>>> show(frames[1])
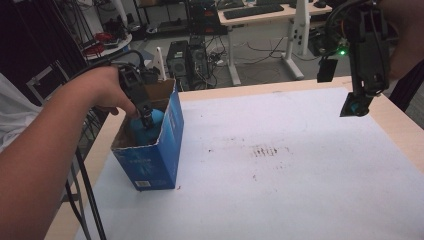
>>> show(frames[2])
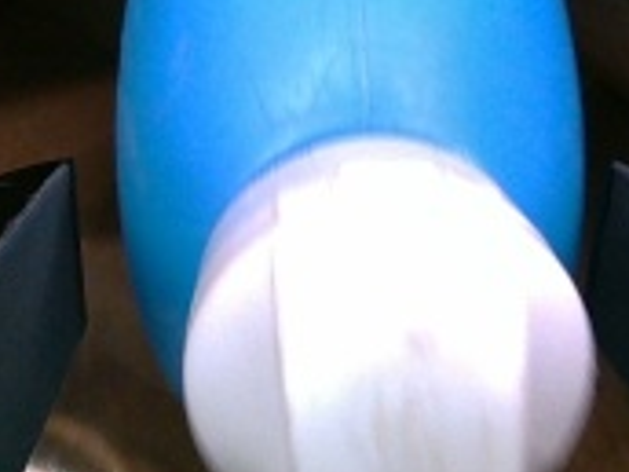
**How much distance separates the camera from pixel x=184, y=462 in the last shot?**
118 mm

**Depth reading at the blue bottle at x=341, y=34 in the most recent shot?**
73 mm

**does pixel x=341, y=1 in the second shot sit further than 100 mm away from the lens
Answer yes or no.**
No

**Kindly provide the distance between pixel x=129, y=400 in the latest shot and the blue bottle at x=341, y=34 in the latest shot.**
59 mm

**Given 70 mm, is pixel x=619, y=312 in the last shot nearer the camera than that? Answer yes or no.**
No

